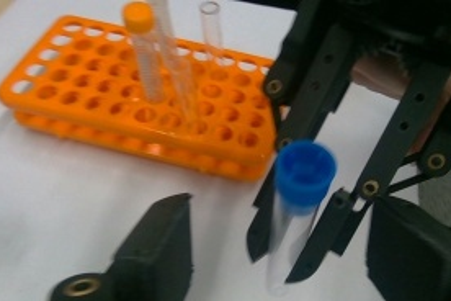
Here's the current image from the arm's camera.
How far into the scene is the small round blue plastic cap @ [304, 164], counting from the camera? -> 106 mm
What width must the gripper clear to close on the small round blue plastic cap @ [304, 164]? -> 16 mm
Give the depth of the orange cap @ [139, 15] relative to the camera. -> 234 mm
